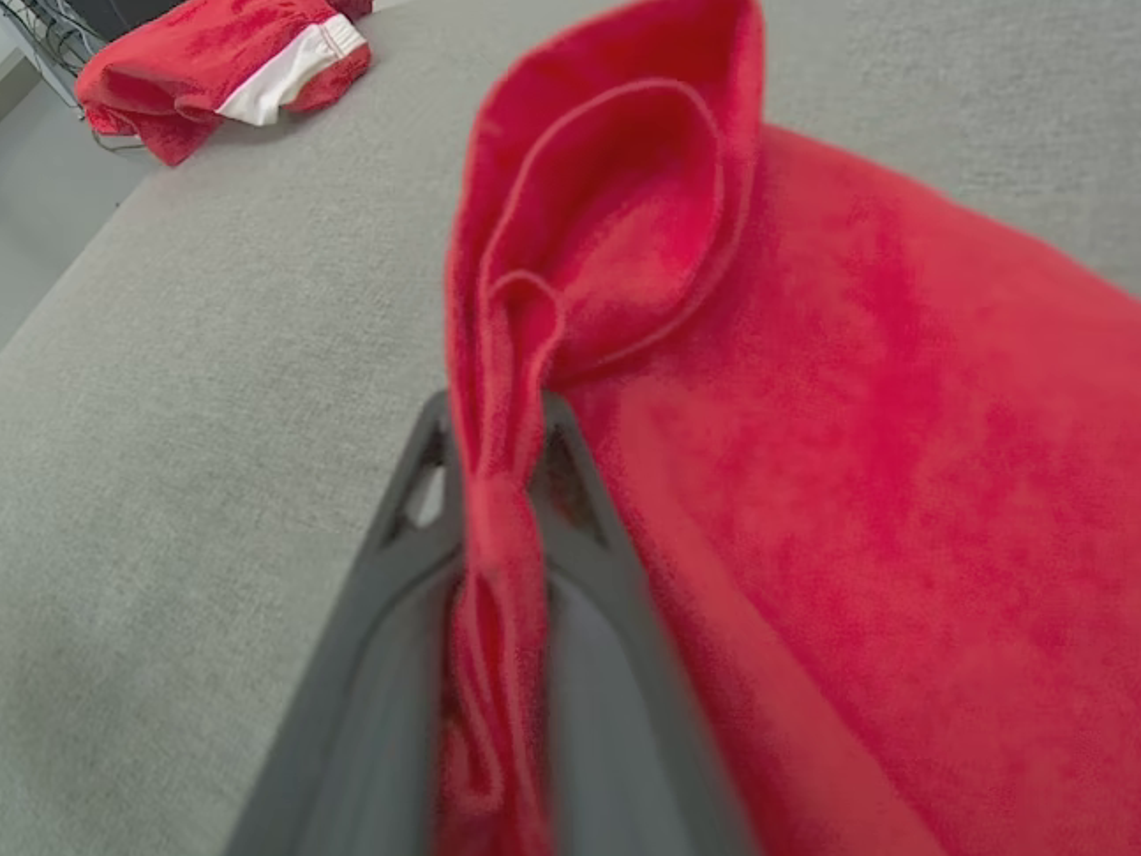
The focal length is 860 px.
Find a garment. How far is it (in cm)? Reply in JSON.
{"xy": [253, 53], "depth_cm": 44.2}
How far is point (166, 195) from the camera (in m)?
0.515
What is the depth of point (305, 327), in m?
0.321
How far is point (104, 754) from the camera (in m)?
0.255
